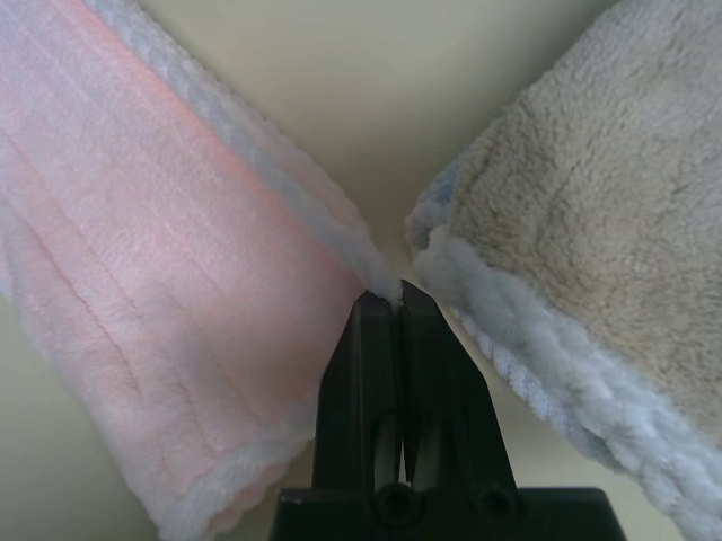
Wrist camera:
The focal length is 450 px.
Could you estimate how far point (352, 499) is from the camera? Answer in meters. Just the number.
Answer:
0.063
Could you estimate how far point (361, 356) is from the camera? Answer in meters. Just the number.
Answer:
0.095
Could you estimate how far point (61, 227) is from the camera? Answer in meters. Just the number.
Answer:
0.156
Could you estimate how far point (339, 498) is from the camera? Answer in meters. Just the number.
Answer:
0.063
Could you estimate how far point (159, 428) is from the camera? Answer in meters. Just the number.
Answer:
0.134
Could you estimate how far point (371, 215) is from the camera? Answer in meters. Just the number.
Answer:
0.182
